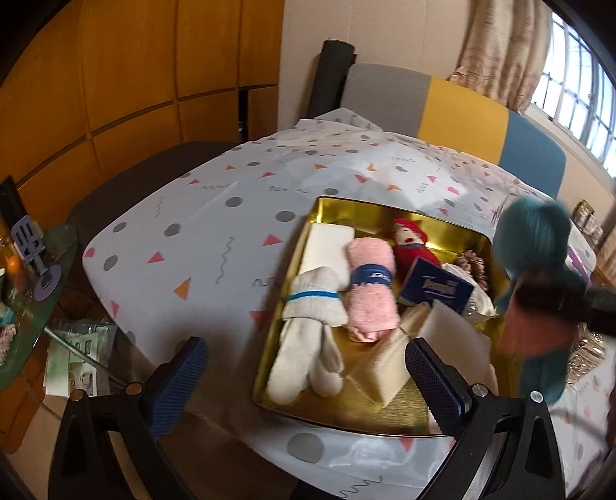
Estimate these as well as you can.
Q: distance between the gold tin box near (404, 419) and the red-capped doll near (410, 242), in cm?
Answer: 19.9 centimeters
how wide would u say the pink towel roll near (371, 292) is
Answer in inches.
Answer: 1.7 inches
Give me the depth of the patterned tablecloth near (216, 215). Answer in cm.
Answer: 36.4 centimeters
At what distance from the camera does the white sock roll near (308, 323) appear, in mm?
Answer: 196 millimeters
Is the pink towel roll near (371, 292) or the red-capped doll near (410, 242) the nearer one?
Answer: the pink towel roll
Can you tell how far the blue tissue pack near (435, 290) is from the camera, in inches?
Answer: 8.5 inches
